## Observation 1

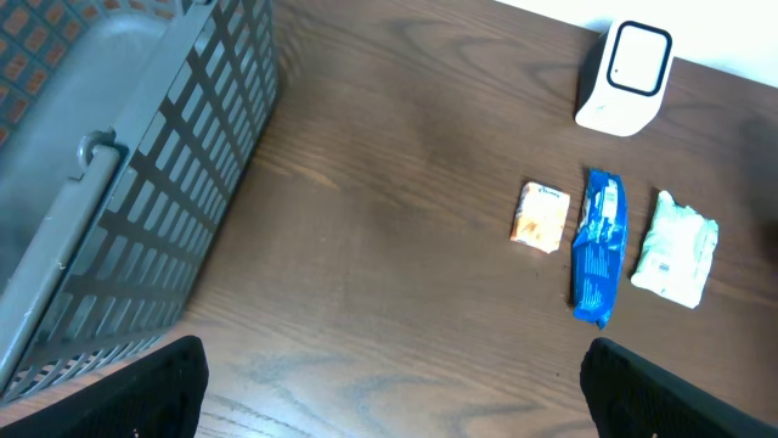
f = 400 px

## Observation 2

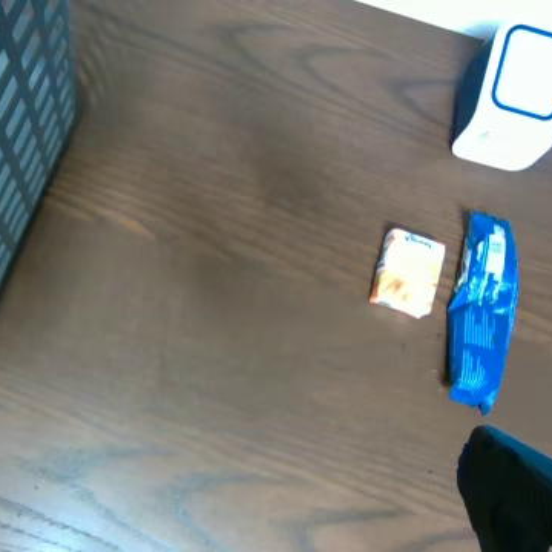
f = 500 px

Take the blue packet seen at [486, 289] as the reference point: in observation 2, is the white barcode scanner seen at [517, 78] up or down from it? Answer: up
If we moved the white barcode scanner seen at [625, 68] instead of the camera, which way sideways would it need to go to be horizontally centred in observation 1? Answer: left
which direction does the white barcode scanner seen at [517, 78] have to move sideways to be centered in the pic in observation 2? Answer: left
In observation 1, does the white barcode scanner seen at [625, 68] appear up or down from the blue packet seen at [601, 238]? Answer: up
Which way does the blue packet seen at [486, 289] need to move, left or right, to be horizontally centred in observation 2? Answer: left
